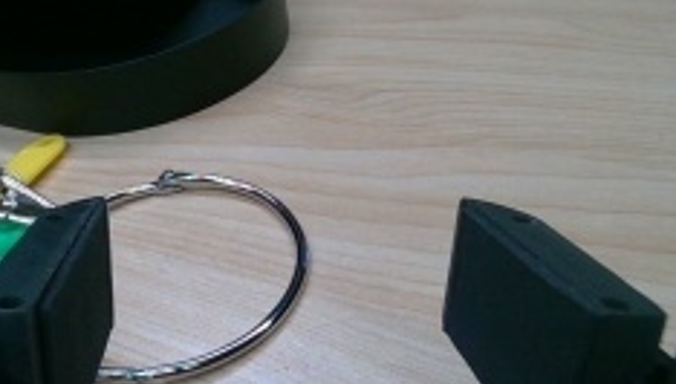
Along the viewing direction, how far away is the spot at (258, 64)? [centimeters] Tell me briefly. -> The spot at (258, 64) is at a depth of 27.2 cm.
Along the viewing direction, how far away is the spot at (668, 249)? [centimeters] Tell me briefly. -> The spot at (668, 249) is at a depth of 18.5 cm.
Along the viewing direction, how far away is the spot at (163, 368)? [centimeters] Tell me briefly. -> The spot at (163, 368) is at a depth of 15.5 cm.
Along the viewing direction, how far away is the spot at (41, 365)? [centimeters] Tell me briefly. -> The spot at (41, 365) is at a depth of 6.4 cm.
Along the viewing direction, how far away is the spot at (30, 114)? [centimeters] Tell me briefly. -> The spot at (30, 114) is at a depth of 24.9 cm.
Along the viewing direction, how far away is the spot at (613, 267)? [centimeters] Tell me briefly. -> The spot at (613, 267) is at a depth of 18.1 cm.
